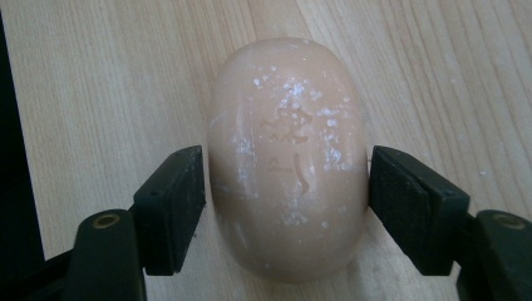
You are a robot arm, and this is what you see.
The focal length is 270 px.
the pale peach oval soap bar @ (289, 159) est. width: 4.8 centimetres
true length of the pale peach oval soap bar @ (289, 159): 7.8 centimetres
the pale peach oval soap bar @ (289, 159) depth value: 8.9 centimetres
